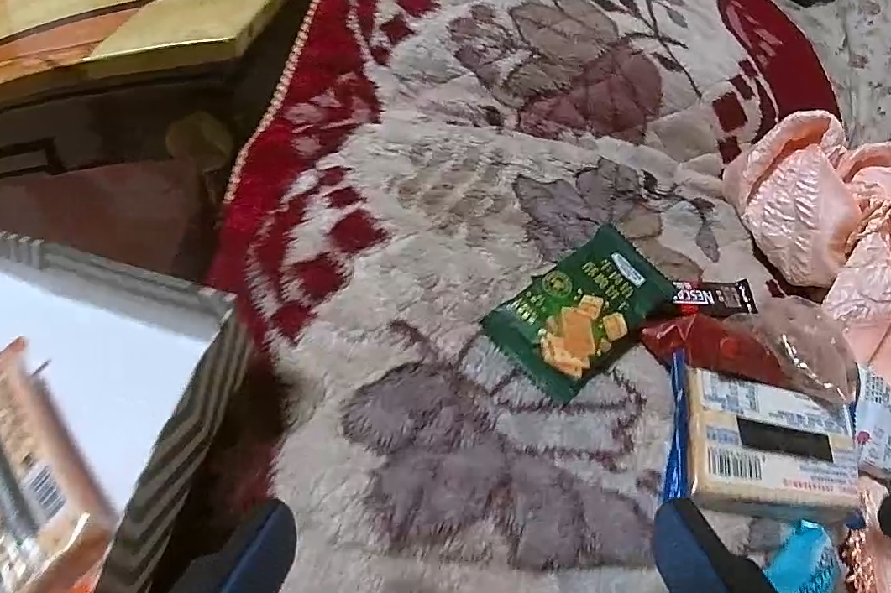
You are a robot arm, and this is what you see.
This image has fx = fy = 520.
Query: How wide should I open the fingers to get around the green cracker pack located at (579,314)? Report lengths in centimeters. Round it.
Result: 5 cm
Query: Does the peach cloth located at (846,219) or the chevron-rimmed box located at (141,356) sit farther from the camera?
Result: the peach cloth
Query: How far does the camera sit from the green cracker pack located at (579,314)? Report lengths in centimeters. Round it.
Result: 24 cm
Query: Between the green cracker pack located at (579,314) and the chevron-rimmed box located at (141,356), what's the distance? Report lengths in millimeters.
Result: 202 mm
